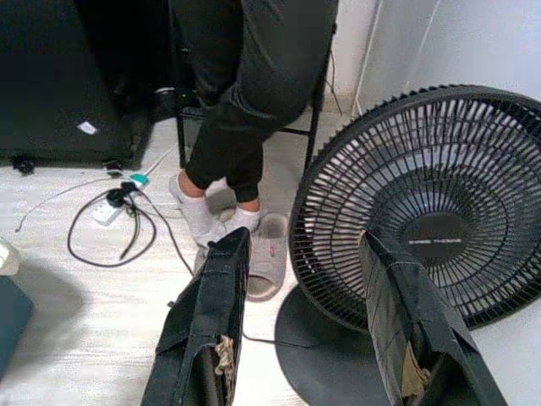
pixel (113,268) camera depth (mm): 861
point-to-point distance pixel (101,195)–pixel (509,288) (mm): 992
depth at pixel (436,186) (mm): 352
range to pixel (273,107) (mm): 546
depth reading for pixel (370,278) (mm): 92
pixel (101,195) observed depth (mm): 1010
